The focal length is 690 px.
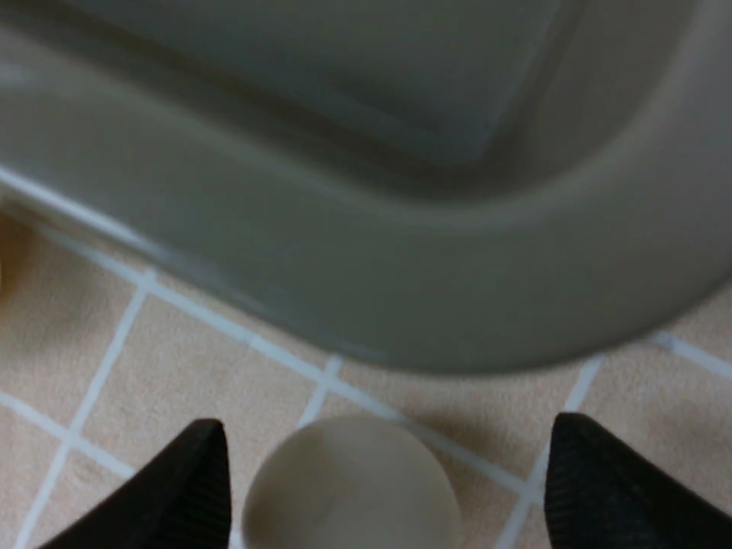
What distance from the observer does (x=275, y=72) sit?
0.15 meters

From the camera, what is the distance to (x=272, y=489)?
0.375ft

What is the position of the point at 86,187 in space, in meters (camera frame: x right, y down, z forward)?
(-0.025, -0.008, 0.061)

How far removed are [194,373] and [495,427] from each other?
0.07 m

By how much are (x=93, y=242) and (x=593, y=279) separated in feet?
0.43

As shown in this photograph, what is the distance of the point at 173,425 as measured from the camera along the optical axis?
0.498ft

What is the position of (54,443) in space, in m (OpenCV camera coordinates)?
(-0.070, 0.038, 0.156)

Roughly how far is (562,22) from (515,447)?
0.285 feet

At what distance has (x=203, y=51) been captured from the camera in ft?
0.51

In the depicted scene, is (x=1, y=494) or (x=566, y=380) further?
(x=1, y=494)

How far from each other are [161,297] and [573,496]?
0.10 meters

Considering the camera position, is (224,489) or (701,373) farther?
(701,373)

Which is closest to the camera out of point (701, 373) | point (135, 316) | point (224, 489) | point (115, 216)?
point (115, 216)

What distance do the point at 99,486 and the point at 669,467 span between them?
0.12 meters

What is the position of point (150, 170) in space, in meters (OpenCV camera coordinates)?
(-0.019, -0.009, 0.060)

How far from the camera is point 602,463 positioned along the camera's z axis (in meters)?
0.09

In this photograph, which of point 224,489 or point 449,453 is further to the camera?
point 449,453

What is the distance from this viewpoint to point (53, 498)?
155mm

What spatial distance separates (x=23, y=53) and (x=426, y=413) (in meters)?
0.10

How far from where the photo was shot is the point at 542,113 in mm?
137

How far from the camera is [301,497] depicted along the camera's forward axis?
0.367 ft

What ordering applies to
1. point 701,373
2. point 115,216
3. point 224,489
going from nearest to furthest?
point 115,216 < point 224,489 < point 701,373

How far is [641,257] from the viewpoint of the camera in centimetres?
5.3
